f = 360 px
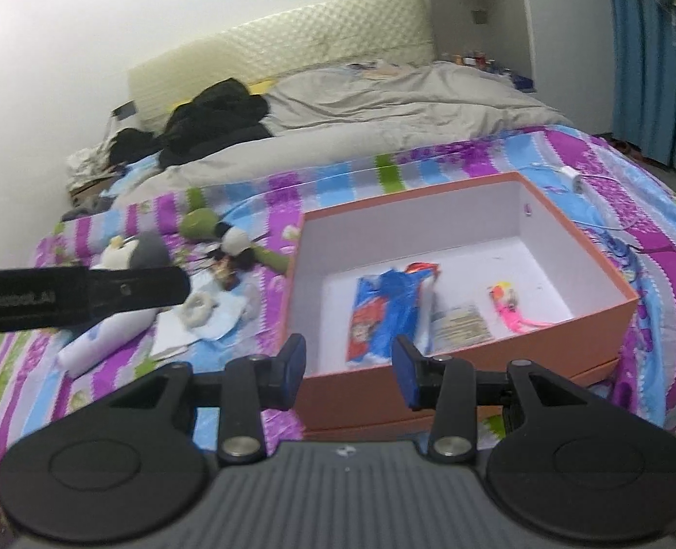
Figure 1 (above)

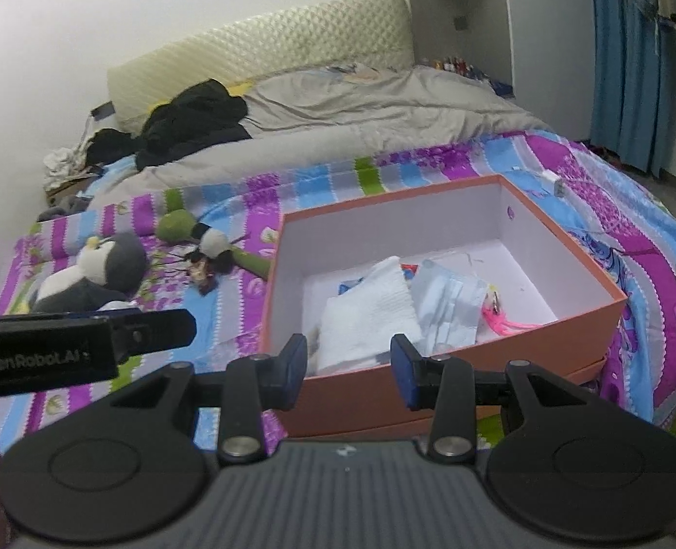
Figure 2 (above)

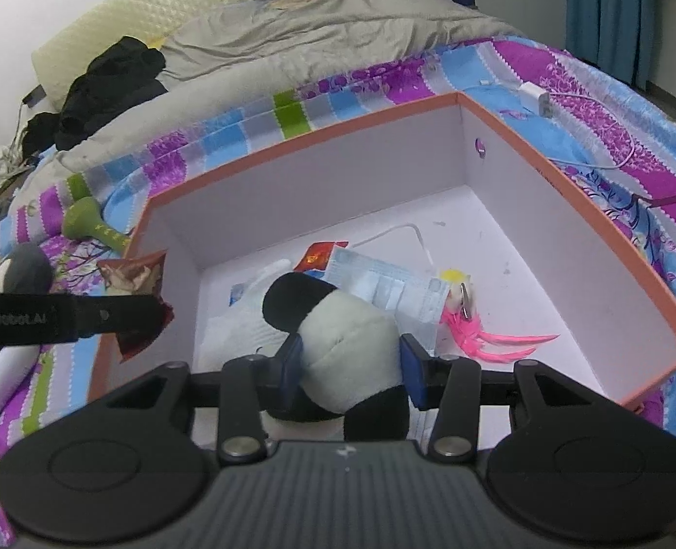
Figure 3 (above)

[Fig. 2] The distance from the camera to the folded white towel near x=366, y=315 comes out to 39 cm.
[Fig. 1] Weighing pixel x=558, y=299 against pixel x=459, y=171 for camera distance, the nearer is pixel x=558, y=299.
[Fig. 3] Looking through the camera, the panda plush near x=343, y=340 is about 14 cm away.
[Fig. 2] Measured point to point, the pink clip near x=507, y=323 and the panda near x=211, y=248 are 49 cm apart.
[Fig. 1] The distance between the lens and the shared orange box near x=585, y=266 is 33 cm.
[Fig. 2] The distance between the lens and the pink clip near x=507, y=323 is 41 cm.
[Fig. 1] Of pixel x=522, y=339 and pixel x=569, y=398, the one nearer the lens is pixel x=569, y=398.
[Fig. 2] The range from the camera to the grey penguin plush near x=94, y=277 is 58 cm.
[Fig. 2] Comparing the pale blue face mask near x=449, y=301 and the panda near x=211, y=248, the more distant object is the panda.
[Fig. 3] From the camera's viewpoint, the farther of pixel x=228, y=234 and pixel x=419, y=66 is pixel x=419, y=66.
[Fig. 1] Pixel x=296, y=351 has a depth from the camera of 12 cm.
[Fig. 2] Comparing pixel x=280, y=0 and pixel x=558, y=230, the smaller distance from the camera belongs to pixel x=558, y=230.
